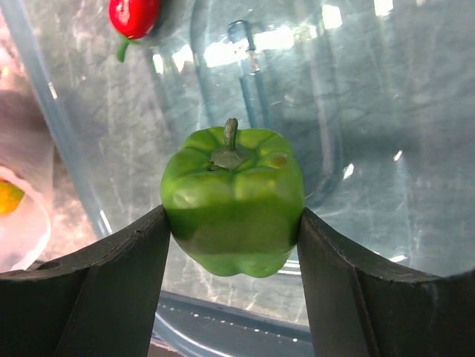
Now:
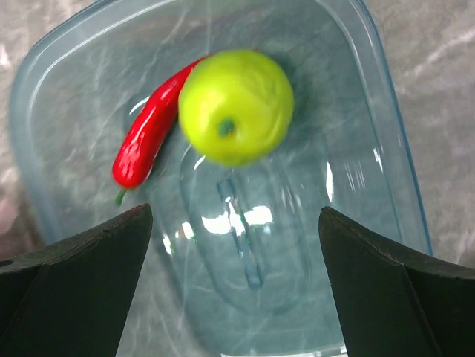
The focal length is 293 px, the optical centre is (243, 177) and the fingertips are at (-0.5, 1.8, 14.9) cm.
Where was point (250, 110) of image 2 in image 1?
out of view
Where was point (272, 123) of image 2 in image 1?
out of view
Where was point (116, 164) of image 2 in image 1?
[113, 6]
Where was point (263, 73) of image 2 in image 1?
out of view
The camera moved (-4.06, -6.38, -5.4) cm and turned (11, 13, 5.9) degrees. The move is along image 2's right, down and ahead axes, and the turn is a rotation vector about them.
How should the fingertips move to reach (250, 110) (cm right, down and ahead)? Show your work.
Match in image 1: out of view, so can't triangulate
Depth ≈ 16.9 cm
Right of the camera = (x − centre x) × depth / focal length = (250 − 243) × 16.9 / 293 = 0.4 cm
Down from the camera = (y − centre y) × depth / focal length = (110 − 177) × 16.9 / 293 = -3.9 cm
Offset = (right, down, depth) − fingertips = (0.4, -3.9, 16.9) − (-0.5, 1.8, 14.9) = (0.9, -5.7, 2.0) cm
Is that point where the fingertips would close? no
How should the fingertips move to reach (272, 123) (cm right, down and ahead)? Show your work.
Match in image 1: out of view, so can't triangulate
Depth ≈ 17.4 cm
Right of the camera = (x − centre x) × depth / focal length = (272 − 243) × 17.4 / 293 = 1.7 cm
Down from the camera = (y − centre y) × depth / focal length = (123 − 177) × 17.4 / 293 = -3.2 cm
Offset = (right, down, depth) − fingertips = (1.7, -3.2, 17.4) − (-0.5, 1.8, 14.9) = (2.2, -5.0, 2.5) cm
Is that point where the fingertips would close? no
